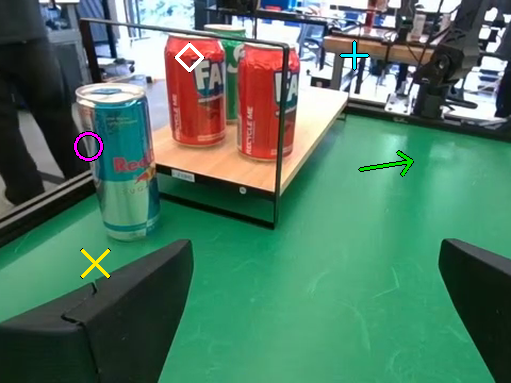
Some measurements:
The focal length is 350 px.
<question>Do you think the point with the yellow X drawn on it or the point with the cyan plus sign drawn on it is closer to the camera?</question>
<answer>the point with the yellow X drawn on it</answer>
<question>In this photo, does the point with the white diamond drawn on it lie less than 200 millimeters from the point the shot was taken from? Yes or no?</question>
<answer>no</answer>
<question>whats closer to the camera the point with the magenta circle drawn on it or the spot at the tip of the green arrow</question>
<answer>the point with the magenta circle drawn on it</answer>
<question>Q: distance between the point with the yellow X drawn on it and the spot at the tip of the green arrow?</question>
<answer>about 464 millimeters</answer>
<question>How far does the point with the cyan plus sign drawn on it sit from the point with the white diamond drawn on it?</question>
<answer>about 2122 millimeters</answer>
